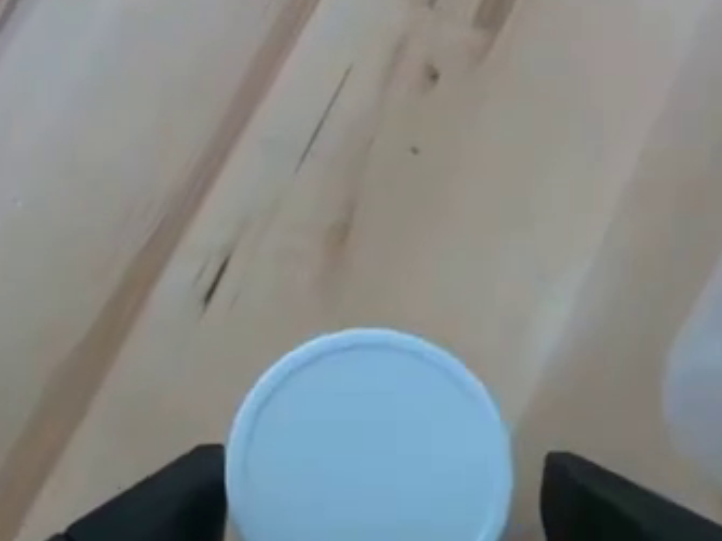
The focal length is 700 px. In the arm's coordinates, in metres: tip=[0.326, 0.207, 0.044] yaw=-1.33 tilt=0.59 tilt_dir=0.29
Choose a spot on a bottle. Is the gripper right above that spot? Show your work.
Bottle: pixel (371, 473)
Where the gripper would land: (396, 488)
Error right in the image ~ -0.004 m
Error up in the image ~ 0.000 m
Image right, in the arm's axes = (cos(yaw), sin(yaw)) = (cos(-1.33), sin(-1.33)) = (0.238, -0.971)
Image up, in the arm's axes = (-sin(yaw), cos(yaw)) = (0.971, 0.238)
Move = error right * image right + error up * image up = -0.004 * (0.238, -0.971) + 0.000 * (0.971, 0.238) = (-0.001, 0.004) m
Goal = tip + move = (0.326, 0.207) + (-0.001, 0.004) = (0.325, 0.211) m
Distance to move = sqrt((-0.001)**2 + 0.004**2) = 0.004 m
Lined up (within 0.02 m)? 0.004 < 0.02, so yes
